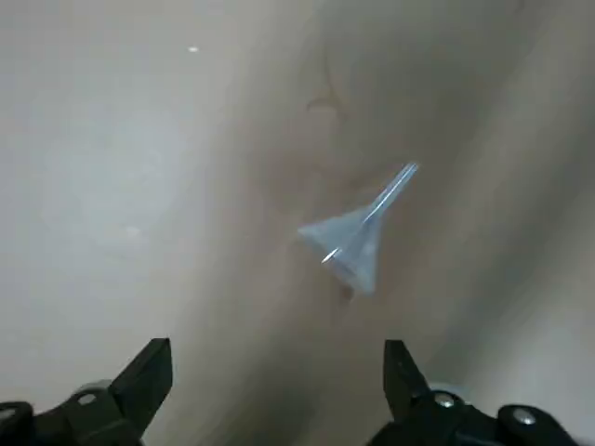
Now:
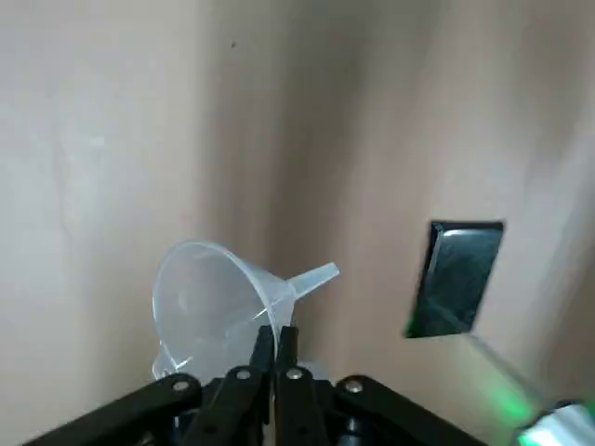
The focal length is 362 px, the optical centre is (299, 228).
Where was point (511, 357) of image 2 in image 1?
out of view
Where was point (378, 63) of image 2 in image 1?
out of view
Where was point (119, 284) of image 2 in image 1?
[281, 389]
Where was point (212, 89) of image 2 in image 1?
[453, 250]
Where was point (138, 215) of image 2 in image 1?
[332, 336]
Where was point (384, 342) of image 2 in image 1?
out of view
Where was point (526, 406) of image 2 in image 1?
out of view
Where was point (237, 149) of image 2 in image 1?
[448, 306]
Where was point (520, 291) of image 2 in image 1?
out of view
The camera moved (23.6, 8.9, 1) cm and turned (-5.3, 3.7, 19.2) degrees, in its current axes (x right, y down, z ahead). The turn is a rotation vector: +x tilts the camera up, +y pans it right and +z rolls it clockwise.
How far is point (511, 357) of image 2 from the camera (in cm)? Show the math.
Match in image 1: out of view, so can't triangulate
Estimated depth ≈ 69.8 cm
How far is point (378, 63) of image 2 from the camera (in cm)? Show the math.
Match in image 1: out of view, so can't triangulate
Estimated depth ≈ 43.6 cm
